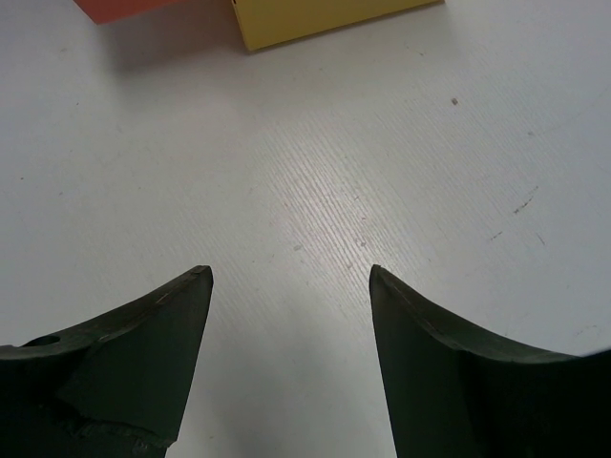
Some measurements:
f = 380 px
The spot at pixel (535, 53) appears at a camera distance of 34.7cm.
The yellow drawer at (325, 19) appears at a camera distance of 33.6cm.
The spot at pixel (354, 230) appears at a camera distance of 32.4cm.
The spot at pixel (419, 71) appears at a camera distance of 34.7cm.
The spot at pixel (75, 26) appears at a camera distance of 36.3cm.
